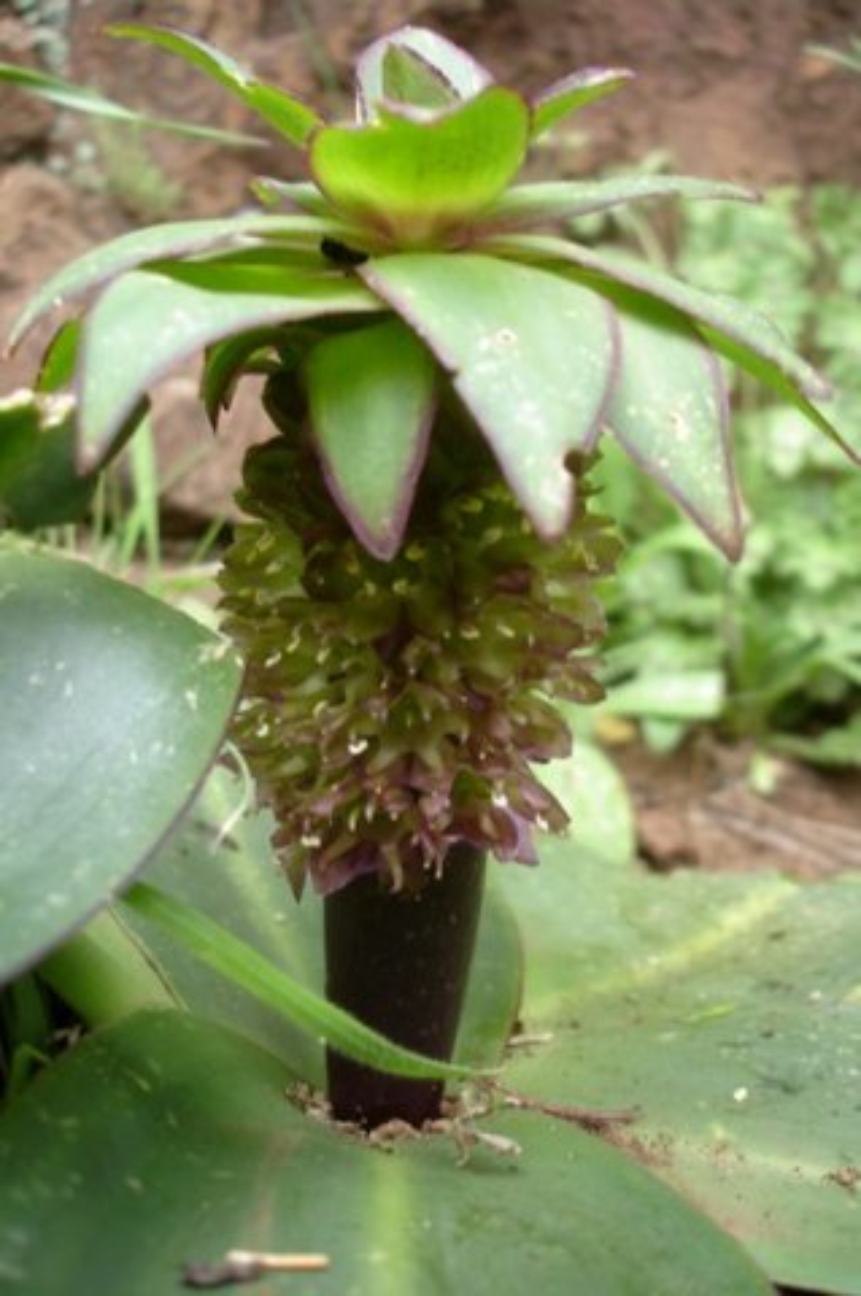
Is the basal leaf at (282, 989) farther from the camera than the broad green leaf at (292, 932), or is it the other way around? the broad green leaf
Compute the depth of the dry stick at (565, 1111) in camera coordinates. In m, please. about 0.585m
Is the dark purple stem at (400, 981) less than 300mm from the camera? no
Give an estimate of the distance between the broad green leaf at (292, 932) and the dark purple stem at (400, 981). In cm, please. about 7.7cm
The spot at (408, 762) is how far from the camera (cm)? about 52.9cm
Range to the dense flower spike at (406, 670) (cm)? about 52.3cm
